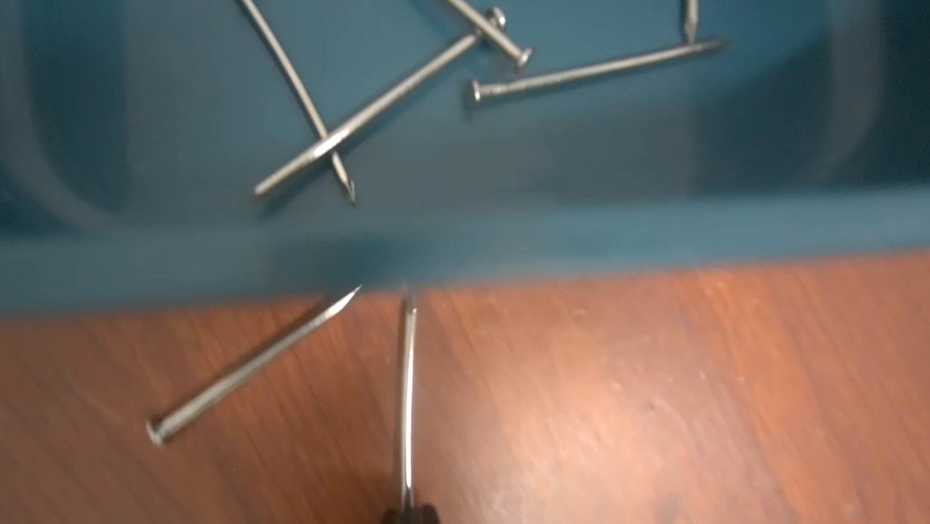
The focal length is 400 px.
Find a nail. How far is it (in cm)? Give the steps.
Pixel: (470, 40)
Endpoints: (256, 195), (481, 33)
Size in the image = sqrt((481 - 256)**2 + (195 - 33)**2) = 277 px
True size ~ 6.6 cm
Distance from the camera = focal length * true size / size in the image = 400 * 6.6 / 277 = 9.5 cm
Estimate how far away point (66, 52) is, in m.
0.093
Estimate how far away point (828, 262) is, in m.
0.110
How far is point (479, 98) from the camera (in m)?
0.099
